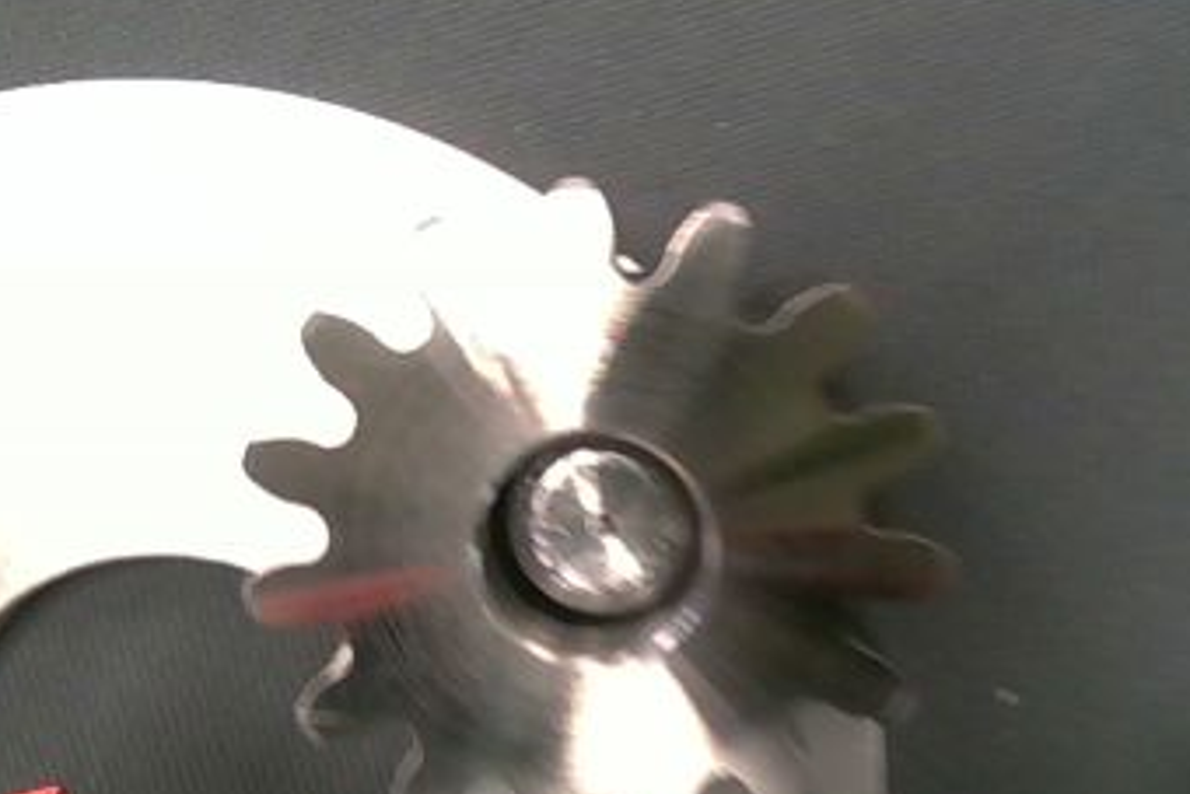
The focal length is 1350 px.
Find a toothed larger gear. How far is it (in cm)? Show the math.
Pixel: (593, 501)
Edge pixels: (410, 726), (791, 301)
Span in pixels = sqrt((791 - 410)**2 + (726 - 301)**2) = 571 px
True span ~ 4.0 cm
Distance = focal length * true span / span in pixels = 1350 * 4.0 / 571 = 9.5 cm
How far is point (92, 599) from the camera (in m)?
0.13
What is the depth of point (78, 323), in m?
0.12
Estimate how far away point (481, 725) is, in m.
0.10
